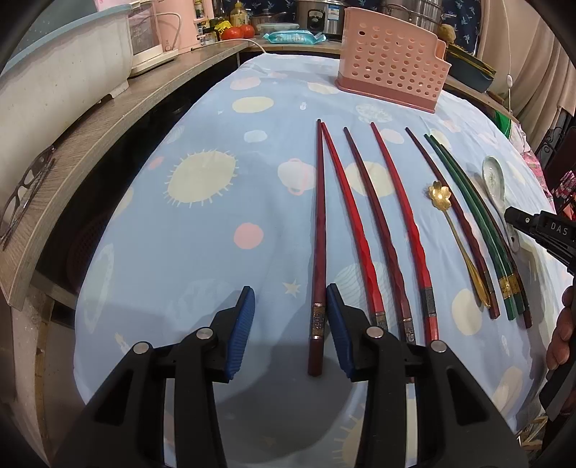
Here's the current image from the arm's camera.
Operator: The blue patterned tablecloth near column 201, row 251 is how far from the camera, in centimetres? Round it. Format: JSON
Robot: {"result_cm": 14}
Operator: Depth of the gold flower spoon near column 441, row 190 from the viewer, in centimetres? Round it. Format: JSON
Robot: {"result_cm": 17}
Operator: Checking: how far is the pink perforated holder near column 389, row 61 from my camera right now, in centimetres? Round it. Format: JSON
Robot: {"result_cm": 23}
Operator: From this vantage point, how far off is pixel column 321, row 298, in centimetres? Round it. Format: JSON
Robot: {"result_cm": 12}
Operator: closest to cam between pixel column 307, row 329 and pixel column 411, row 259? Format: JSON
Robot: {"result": "pixel column 307, row 329"}
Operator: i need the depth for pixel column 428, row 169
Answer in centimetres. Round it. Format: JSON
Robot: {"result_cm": 19}
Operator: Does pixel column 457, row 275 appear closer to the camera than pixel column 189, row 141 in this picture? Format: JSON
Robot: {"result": true}
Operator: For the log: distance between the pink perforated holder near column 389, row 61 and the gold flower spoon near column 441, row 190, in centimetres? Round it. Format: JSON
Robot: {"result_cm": 23}
